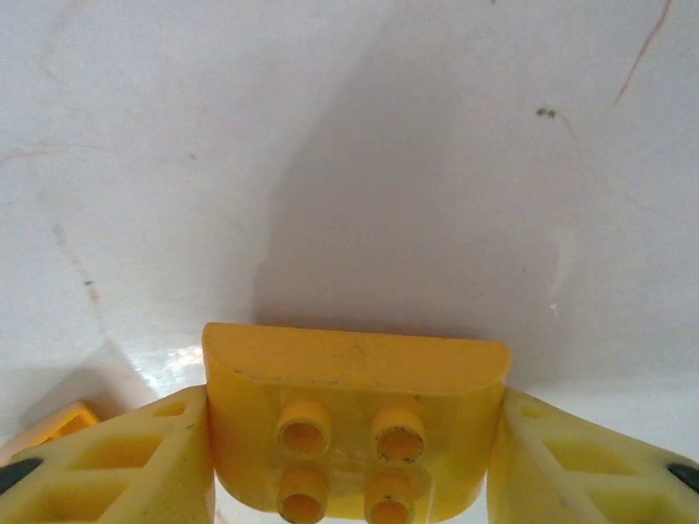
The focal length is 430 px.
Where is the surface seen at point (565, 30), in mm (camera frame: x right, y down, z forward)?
(40, -43, 78)

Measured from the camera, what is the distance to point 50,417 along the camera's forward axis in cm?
11.0

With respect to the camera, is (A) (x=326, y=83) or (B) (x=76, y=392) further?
(B) (x=76, y=392)

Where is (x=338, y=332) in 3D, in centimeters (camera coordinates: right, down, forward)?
(-0.2, 1.5, 8.9)

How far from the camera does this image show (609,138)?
0.274 ft

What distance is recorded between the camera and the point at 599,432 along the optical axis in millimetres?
73

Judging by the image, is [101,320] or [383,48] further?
[101,320]

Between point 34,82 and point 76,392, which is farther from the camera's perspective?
point 76,392

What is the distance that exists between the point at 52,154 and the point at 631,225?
124 mm

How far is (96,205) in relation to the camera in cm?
9.5

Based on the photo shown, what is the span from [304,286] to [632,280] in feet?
0.236

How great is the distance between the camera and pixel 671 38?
0.078 m

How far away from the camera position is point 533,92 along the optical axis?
82 millimetres

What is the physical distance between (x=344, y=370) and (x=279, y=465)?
0.074ft

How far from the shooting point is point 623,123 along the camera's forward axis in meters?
0.083

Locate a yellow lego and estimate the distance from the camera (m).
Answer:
[356, 378], 0.077 m

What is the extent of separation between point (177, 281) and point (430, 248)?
0.059 meters

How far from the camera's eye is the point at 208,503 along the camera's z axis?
0.284 ft
